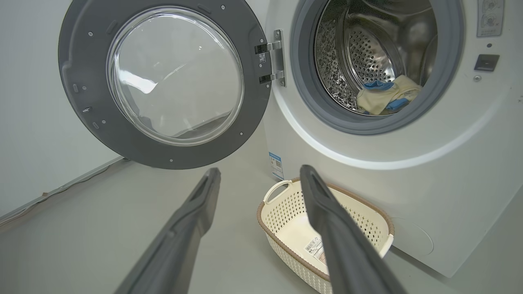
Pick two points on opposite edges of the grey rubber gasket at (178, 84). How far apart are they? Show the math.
Real size ~ 43.9 cm
Endpoints: (63, 84), (270, 84)
Size in pixels = 270 - 63 = 207 px
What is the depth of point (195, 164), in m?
0.56
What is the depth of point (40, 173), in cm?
94.5
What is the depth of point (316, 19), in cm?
45.8
